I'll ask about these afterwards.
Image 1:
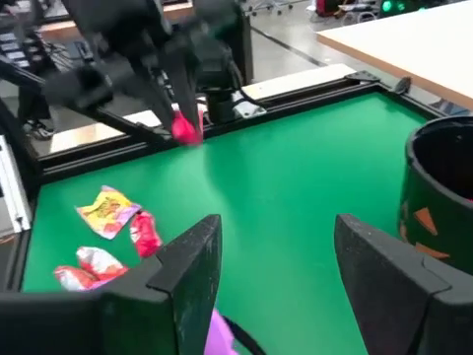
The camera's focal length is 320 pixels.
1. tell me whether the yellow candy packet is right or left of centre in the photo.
Left.
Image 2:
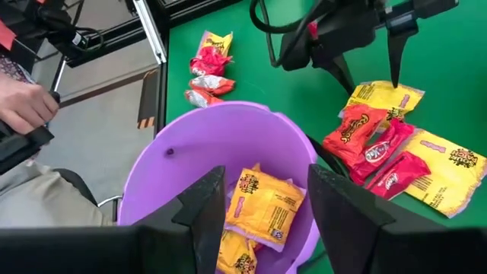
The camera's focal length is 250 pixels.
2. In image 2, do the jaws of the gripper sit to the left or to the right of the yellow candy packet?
Left.
